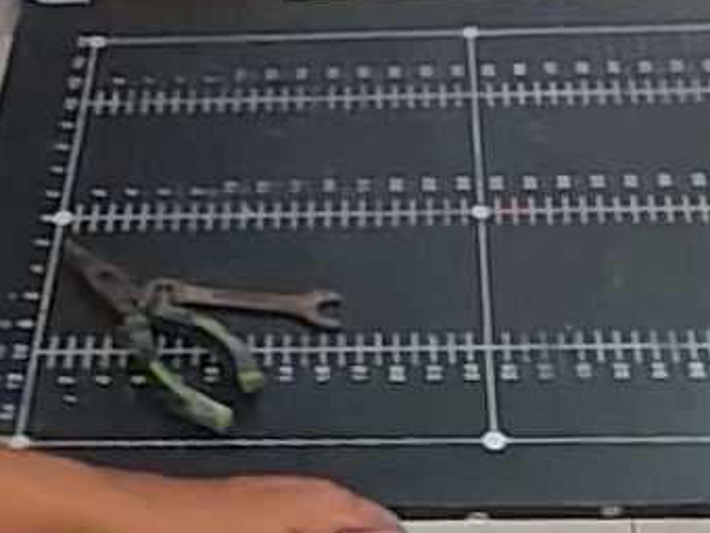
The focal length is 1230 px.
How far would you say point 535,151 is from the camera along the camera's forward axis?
2.523 ft

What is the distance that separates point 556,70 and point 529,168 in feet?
0.32

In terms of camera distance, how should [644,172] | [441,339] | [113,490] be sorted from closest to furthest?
1. [113,490]
2. [441,339]
3. [644,172]

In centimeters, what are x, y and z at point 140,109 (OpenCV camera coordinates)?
(-14.1, -10.2, 82.2)

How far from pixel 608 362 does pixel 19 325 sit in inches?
13.13

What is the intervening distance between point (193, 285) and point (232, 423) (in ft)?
0.34

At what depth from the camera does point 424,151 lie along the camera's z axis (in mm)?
767

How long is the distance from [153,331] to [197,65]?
24.2 centimetres

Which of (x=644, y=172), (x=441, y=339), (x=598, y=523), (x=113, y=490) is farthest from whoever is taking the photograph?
(x=644, y=172)

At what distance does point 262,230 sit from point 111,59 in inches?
7.69

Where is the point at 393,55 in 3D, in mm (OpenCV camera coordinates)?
(26, -141, 848)

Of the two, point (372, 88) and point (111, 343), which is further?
point (372, 88)

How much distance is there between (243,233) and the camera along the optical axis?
2.449 feet

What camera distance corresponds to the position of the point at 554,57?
83.2 cm

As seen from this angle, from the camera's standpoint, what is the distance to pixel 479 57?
837mm

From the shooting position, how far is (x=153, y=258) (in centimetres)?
73.0

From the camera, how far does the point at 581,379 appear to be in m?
0.66

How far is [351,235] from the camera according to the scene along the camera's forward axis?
742 mm

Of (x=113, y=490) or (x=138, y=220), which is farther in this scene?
(x=138, y=220)

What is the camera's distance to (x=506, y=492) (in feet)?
2.04

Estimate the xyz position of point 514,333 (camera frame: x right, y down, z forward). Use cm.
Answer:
(8.8, 3.7, 67.6)

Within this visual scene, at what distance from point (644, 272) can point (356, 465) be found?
0.20 m

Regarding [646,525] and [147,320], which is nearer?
[646,525]
